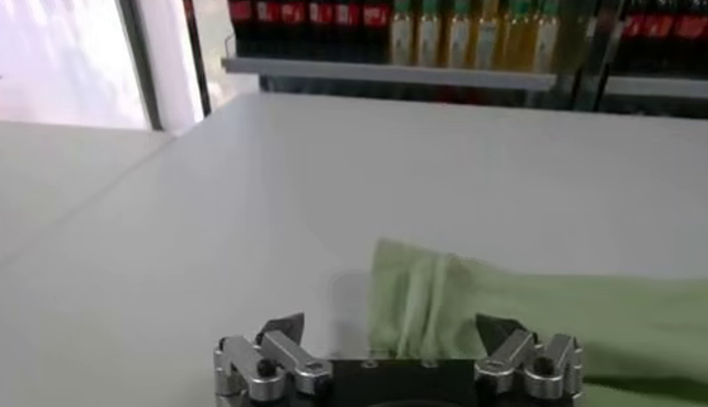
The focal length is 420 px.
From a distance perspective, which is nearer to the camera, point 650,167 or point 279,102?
point 650,167

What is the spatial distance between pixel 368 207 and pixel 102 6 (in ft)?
6.555

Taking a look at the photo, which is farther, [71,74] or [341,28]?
[71,74]

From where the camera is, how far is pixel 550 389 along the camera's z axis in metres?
0.157

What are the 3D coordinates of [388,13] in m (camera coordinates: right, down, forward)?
(0.090, -0.483, 1.081)

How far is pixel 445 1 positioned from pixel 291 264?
0.977m

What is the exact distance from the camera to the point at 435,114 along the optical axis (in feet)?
1.911

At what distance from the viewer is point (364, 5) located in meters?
1.074

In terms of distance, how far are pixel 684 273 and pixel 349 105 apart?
44.4 centimetres

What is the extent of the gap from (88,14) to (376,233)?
2.085 meters

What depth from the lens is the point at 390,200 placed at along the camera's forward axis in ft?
1.281

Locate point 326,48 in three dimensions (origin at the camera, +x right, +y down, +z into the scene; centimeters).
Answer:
(-7.2, -41.6, 114.7)

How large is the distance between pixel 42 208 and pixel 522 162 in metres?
0.474

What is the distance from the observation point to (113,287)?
29.2 cm

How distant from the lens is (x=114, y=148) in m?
0.483

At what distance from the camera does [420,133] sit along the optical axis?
526mm

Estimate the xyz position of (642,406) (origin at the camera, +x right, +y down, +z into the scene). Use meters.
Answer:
(0.154, 0.108, 0.212)

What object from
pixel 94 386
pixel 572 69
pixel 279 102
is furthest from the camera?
pixel 572 69

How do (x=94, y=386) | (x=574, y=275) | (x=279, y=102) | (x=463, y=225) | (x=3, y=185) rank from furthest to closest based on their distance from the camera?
(x=279, y=102) > (x=3, y=185) > (x=463, y=225) > (x=574, y=275) > (x=94, y=386)

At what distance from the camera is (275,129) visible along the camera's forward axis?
535mm

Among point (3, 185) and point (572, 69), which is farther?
point (572, 69)

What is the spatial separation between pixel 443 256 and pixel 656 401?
0.490 ft

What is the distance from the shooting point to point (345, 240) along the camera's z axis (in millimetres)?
339
